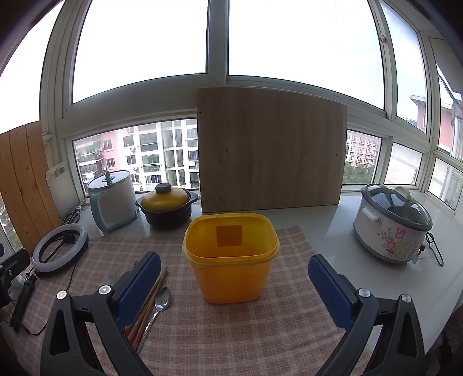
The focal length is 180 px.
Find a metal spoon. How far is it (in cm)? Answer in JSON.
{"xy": [163, 298], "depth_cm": 29.6}
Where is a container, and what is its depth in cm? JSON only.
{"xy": [230, 251], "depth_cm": 35.7}
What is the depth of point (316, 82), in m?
0.558
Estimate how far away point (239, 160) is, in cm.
55.5
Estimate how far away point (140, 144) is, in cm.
60.1
